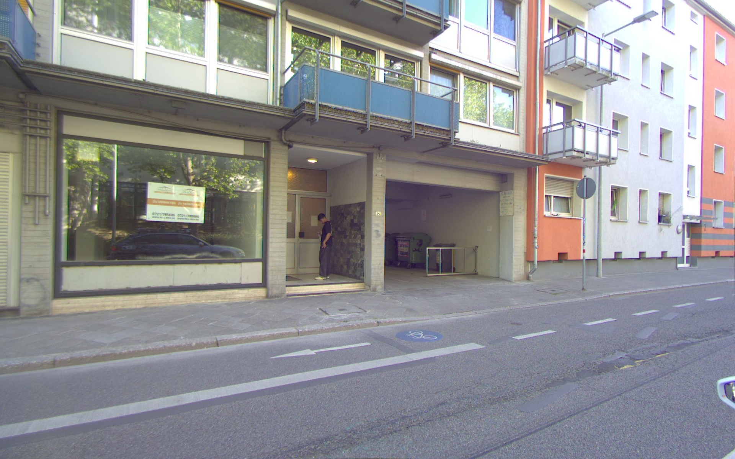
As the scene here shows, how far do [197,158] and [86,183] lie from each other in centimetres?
492

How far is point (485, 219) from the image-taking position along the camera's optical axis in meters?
13.3

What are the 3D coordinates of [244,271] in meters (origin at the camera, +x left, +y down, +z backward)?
(2.68, 0.80, -8.00)

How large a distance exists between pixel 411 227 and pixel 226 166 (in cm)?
947

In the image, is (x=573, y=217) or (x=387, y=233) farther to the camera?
(x=387, y=233)

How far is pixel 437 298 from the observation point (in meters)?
8.85

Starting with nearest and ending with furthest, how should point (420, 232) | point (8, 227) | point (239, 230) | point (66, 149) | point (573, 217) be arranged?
point (8, 227)
point (66, 149)
point (239, 230)
point (573, 217)
point (420, 232)

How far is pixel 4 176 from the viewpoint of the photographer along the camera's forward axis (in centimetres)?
608

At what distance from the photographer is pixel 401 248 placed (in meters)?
15.6

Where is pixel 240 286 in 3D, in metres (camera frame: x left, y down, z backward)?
(2.71, 1.10, -7.91)

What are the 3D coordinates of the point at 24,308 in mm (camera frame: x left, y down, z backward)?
(5657, 1206, -6169)

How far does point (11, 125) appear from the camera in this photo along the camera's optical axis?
609cm

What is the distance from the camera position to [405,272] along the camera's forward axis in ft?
41.7

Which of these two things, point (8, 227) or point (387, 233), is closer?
point (8, 227)

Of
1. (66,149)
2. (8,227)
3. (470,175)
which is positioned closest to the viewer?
(8,227)

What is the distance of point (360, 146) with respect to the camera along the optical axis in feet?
30.4

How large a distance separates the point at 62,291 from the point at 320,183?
22.8 ft

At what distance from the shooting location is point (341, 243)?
10555mm

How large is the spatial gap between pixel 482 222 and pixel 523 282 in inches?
106

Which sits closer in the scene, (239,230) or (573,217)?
(239,230)

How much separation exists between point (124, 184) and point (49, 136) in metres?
11.9

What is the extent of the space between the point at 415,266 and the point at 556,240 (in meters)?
5.09

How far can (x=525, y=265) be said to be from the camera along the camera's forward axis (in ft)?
40.8
